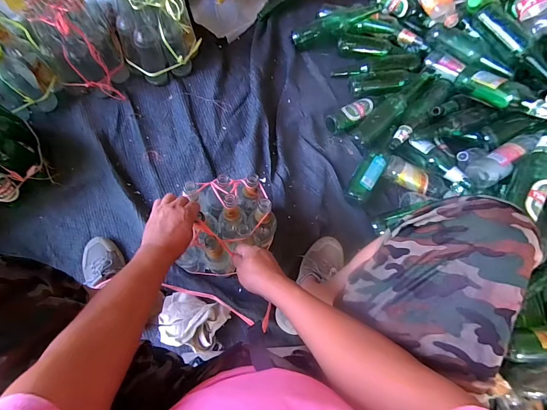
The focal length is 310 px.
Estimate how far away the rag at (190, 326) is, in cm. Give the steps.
Edge pixels: (164, 298), (230, 318)
Actual size ≈ 17.1 cm
Size in pixels = √((230 − 164)² + (318 − 298)²) = 69 px
Distance = focal length × actual size ÷ size in pixels = 310 × 17.1 ÷ 69 = 76.8 cm
